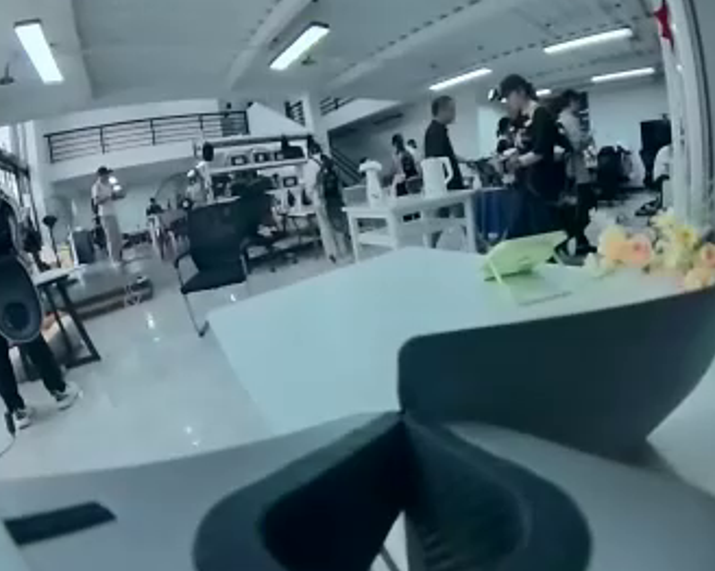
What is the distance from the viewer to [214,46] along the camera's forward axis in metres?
3.28

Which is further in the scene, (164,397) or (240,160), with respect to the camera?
(240,160)

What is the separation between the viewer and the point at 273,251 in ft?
14.81

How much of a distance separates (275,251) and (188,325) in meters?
1.87

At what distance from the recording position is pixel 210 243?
8.675ft

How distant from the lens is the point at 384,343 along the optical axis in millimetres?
476

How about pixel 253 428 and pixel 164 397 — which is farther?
pixel 164 397

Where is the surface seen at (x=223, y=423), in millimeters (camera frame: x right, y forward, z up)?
(-658, 1554, -677)

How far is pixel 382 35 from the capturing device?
3550 mm

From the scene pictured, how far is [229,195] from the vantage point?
4.49 m

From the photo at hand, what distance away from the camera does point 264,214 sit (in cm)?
439.0

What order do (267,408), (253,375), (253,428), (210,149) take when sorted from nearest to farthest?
(267,408)
(253,375)
(253,428)
(210,149)

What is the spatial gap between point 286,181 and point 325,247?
4.454ft

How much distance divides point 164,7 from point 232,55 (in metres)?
1.41

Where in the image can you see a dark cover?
(580, 360)

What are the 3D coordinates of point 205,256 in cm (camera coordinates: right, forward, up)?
(-125.2, 265.2, 22.2)

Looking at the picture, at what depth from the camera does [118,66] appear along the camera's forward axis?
3066 millimetres

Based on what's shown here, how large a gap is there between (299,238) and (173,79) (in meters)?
2.91
